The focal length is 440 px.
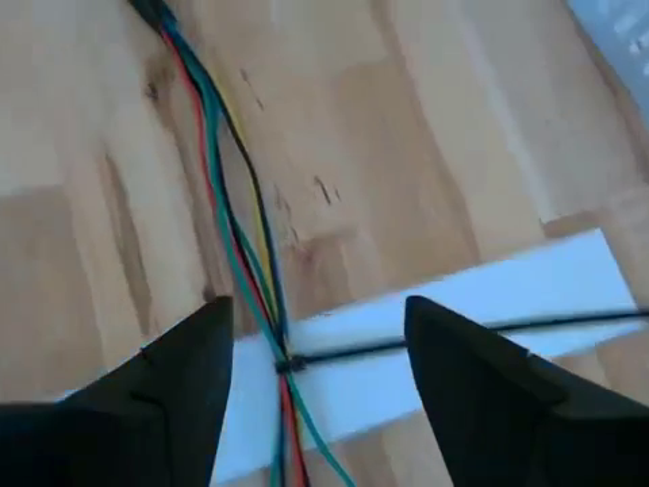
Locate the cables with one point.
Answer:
(223,206)

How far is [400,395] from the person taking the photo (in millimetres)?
194

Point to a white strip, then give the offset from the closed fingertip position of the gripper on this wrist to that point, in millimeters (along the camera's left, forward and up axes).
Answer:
(550,288), offset (-105, 105, -4)

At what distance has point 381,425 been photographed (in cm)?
19.0

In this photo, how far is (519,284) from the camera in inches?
8.40

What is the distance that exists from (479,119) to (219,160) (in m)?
0.136

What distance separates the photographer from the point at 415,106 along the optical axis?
0.230m

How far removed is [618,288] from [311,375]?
15.4 cm

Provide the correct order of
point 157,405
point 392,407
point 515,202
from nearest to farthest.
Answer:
1. point 157,405
2. point 392,407
3. point 515,202

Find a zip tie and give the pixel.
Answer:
(576,321)

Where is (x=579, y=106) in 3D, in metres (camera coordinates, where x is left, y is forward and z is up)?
(-0.138, 0.246, 0.075)

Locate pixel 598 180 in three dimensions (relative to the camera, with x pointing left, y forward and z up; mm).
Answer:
(-140, 234, 32)

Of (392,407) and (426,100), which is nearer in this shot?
(392,407)

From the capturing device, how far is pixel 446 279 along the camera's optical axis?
209mm

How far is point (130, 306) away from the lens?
0.589ft

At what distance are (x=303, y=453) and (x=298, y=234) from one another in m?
0.094

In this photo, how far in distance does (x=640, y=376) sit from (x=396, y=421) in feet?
0.387

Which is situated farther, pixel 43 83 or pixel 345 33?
pixel 345 33

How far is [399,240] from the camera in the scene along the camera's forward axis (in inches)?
8.32

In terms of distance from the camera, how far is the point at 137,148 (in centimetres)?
20.0
